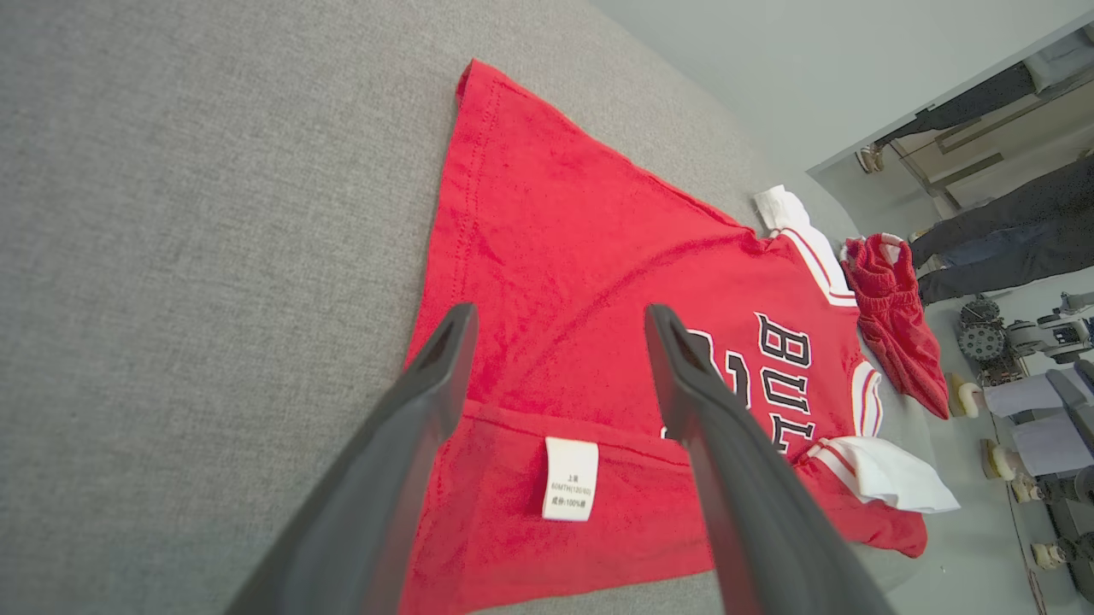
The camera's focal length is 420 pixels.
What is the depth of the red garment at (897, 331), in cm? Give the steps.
Physical size ≈ 17.5 cm
Opposite edges: (869, 236), (918, 401)
Size in pixels = √((918 − 869)² + (401 − 236)²) = 172 px
Depth = focal length × physical size / size in pixels = 420 × 17.5 / 172 = 42.7 cm
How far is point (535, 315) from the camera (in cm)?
18.8
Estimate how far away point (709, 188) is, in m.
0.32
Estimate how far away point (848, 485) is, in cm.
26.7
